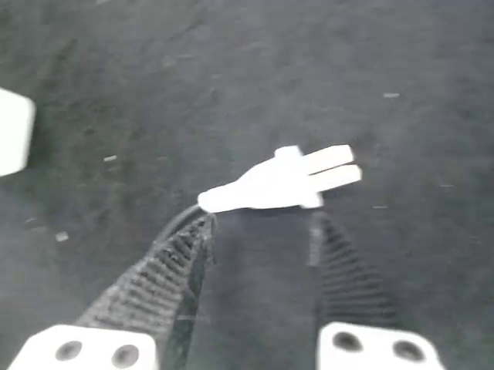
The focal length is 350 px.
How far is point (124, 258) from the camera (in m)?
0.144
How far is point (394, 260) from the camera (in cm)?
13.2
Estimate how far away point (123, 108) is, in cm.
13.0
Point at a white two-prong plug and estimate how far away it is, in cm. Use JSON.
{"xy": [278, 180], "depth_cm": 12.8}
